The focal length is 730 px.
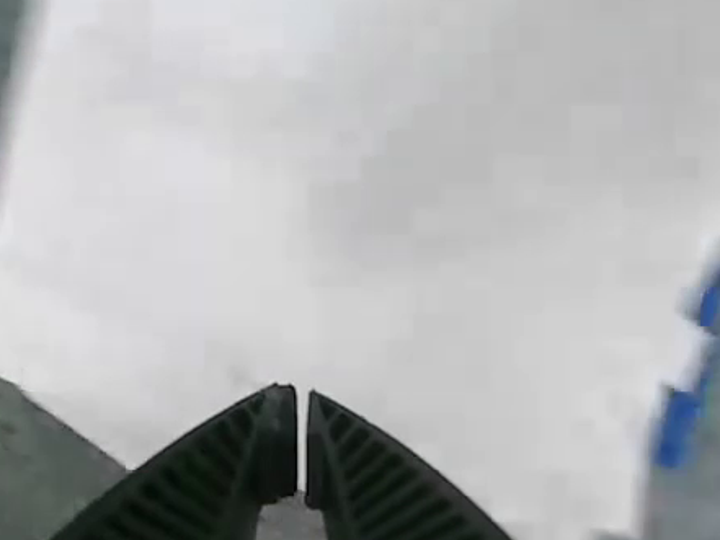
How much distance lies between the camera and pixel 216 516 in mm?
98

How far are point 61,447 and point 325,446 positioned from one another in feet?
0.368

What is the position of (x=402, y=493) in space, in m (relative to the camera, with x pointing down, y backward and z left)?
(0.032, -0.104, -0.006)

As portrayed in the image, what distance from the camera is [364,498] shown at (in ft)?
0.340

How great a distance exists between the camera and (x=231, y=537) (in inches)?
3.86

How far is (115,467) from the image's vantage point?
20.1 cm

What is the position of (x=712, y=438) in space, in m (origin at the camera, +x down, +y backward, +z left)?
(0.047, -0.206, -0.098)

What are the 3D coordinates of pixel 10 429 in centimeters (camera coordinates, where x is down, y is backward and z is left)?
(4.3, -19.5, 9.3)

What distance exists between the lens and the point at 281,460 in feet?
0.399

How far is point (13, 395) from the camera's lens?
192 mm

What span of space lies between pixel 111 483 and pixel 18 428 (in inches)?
1.14

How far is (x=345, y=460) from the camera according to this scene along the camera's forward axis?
11.4 centimetres

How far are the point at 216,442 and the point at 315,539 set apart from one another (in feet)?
0.360

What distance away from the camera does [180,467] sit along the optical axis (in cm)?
10.7

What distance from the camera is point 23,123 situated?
0.511ft

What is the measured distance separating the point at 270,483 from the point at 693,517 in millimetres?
152
